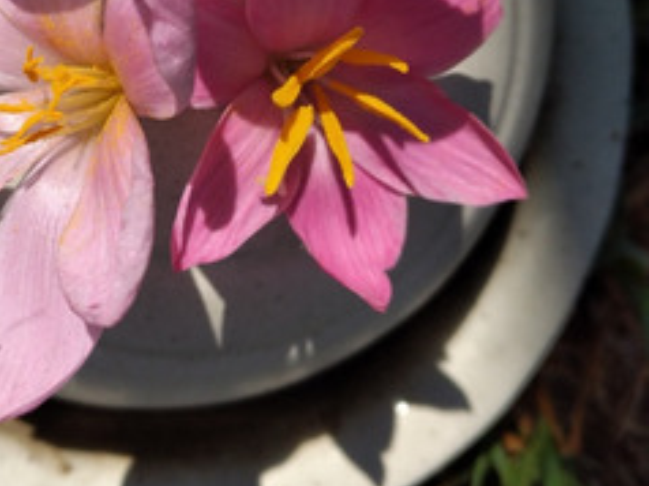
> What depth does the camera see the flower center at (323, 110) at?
about 25.0 cm
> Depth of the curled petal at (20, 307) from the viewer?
about 24.9 cm
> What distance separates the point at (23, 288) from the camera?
about 25.0 cm
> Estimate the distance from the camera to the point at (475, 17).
about 25.7 cm
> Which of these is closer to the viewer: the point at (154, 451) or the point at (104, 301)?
the point at (104, 301)
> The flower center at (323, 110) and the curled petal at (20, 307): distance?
about 4.7 cm
